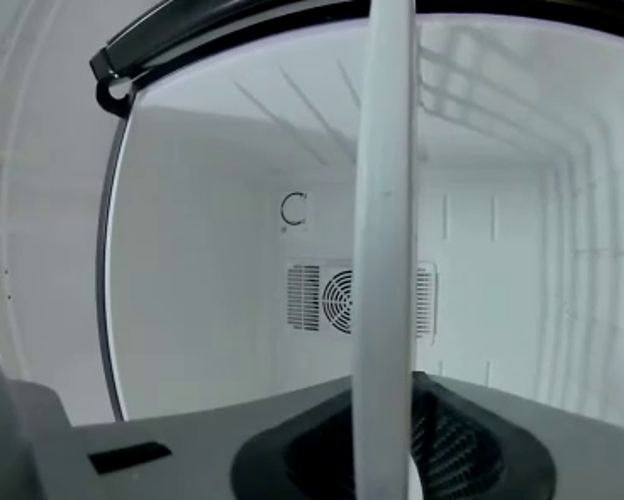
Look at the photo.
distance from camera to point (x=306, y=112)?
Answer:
20.7 centimetres.
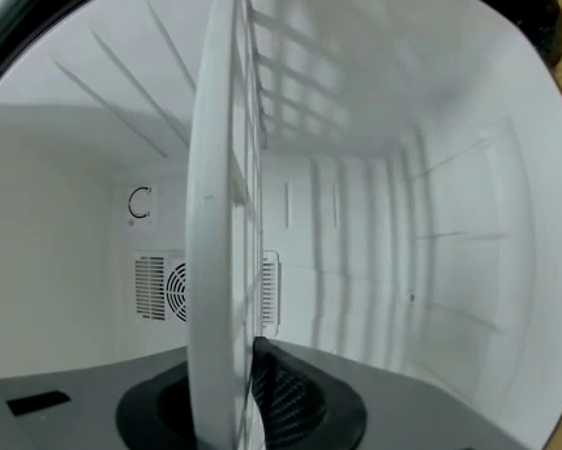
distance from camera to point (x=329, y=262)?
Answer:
23.0 centimetres.
